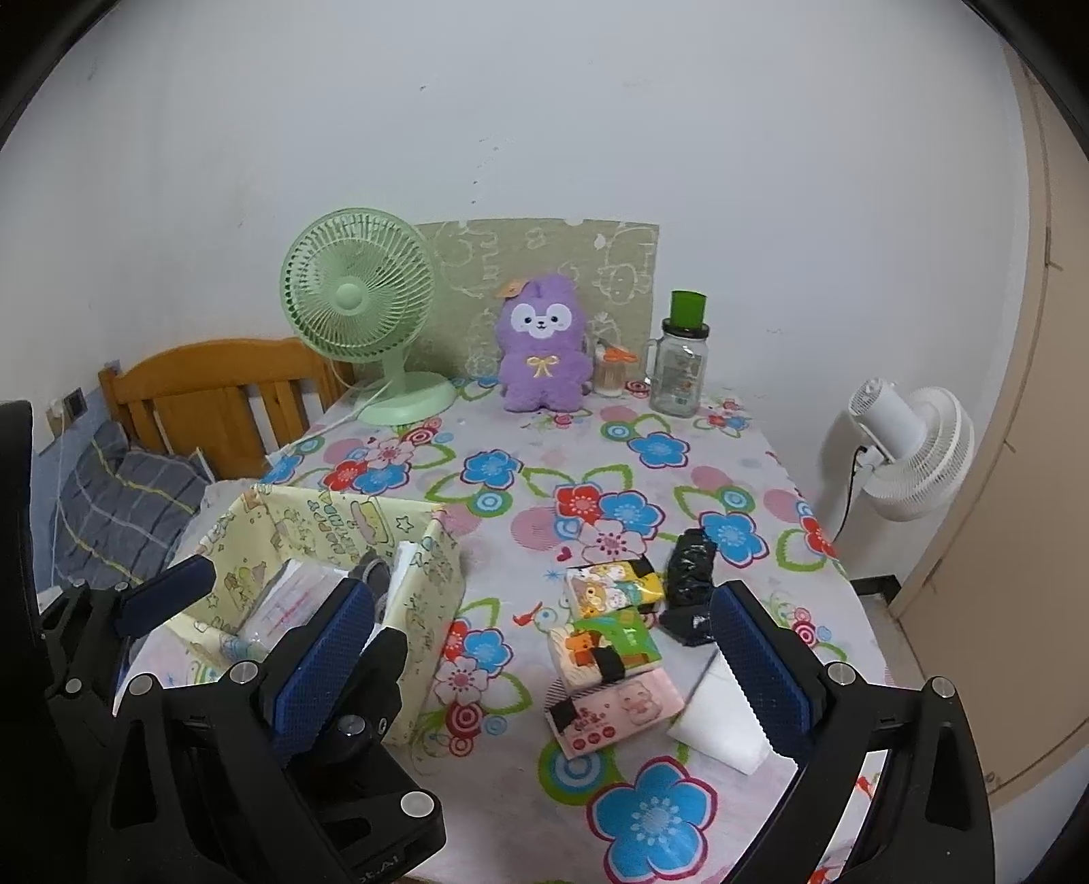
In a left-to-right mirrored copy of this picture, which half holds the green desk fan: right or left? right
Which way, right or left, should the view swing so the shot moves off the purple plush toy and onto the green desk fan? left
